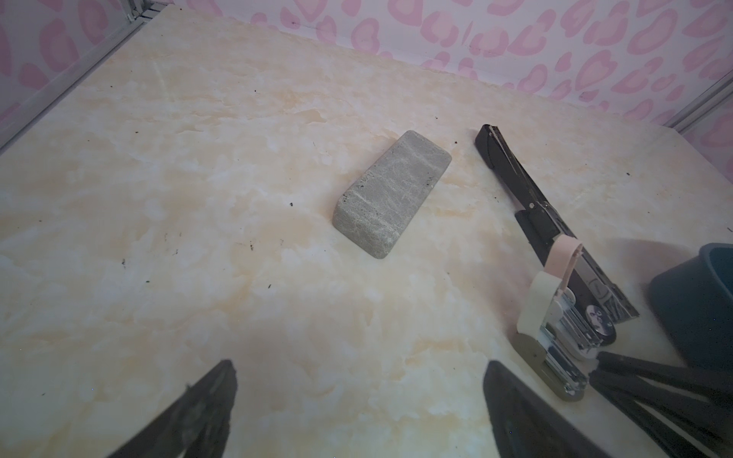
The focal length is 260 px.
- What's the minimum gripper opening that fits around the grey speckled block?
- 6.4 cm
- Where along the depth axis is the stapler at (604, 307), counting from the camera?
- 25.2 cm
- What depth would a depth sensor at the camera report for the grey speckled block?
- 24.3 cm
